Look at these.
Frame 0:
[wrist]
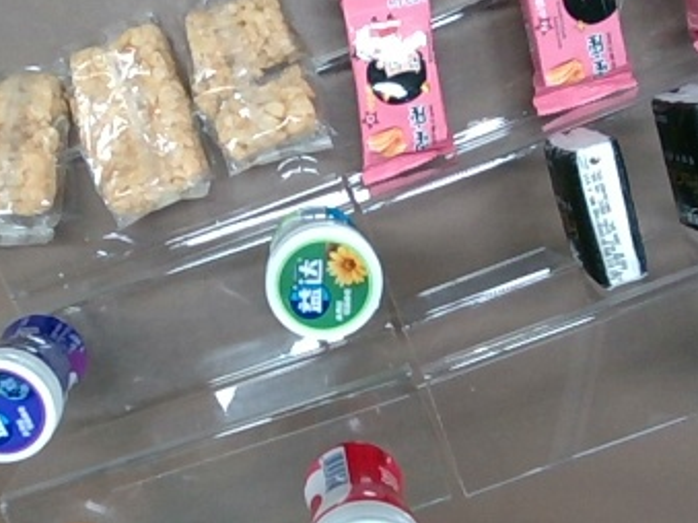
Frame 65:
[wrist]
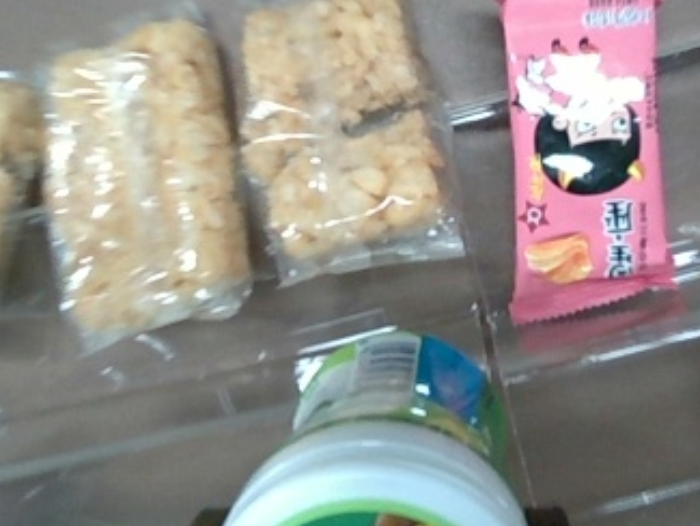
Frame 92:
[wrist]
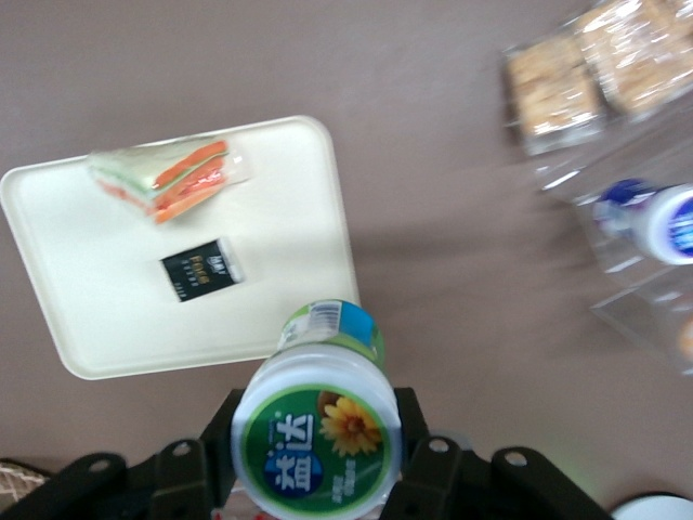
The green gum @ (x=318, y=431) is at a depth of 123 mm.
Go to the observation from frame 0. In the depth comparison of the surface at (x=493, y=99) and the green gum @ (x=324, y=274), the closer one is the green gum @ (x=324, y=274).
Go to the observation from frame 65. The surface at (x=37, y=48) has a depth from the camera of 342 mm.
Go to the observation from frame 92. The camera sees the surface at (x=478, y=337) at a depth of 495 mm.
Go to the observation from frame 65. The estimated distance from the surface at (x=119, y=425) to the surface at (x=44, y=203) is 96 mm.
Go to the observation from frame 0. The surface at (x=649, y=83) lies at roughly 511 mm from the camera.
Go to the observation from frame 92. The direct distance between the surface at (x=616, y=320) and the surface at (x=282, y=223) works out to 402 mm.
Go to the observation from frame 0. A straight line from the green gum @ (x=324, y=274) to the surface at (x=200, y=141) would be 163 mm long.
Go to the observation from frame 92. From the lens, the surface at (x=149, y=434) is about 552 mm away.
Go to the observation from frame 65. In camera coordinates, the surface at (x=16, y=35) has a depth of 342 mm.
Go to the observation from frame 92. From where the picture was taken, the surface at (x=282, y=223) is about 468 mm away.
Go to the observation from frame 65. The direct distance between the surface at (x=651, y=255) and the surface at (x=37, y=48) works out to 249 mm.
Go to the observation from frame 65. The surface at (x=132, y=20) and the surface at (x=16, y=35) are 51 mm apart.
